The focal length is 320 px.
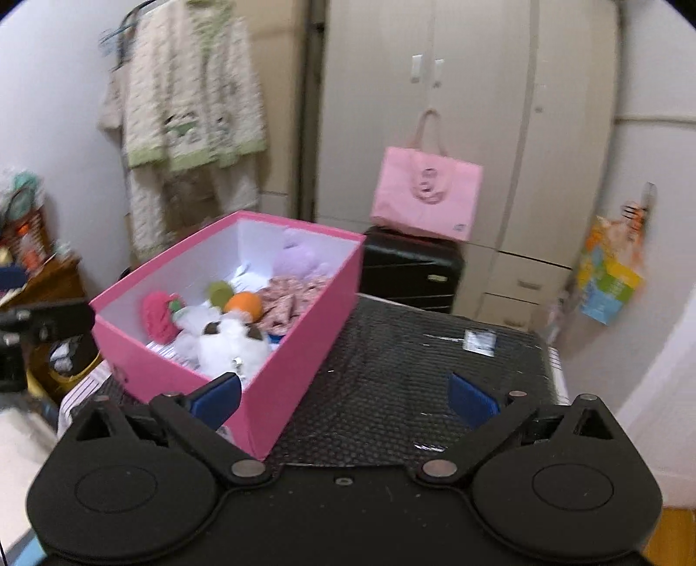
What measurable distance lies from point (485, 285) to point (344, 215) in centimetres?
60.8

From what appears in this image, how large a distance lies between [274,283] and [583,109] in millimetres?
1150

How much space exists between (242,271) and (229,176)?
88.4cm

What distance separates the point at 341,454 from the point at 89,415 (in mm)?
251

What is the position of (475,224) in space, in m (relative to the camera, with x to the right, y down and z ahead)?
(0.471, -0.282, 1.066)

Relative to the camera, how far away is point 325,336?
345 mm

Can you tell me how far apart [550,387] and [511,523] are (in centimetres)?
41.0

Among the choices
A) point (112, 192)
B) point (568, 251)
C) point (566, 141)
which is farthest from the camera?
point (112, 192)

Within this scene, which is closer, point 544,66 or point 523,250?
point 544,66

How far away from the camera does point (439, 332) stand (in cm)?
43.3

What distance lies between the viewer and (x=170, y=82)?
0.711 metres

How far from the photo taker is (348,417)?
31.6cm

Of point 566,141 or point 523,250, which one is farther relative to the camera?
point 523,250

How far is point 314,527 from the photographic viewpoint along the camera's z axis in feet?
0.133

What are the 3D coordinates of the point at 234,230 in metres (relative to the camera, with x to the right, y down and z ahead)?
(-0.164, -0.109, 0.462)

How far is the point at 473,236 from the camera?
3.591 feet

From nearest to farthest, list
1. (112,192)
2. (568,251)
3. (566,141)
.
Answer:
(566,141) < (568,251) < (112,192)

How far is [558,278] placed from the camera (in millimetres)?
1077

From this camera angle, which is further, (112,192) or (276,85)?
(112,192)

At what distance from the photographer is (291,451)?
10.89 inches

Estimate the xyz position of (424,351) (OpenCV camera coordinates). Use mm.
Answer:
(104, 61, 403)

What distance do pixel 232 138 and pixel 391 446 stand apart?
114.3cm

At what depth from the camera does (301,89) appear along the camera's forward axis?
1.061m
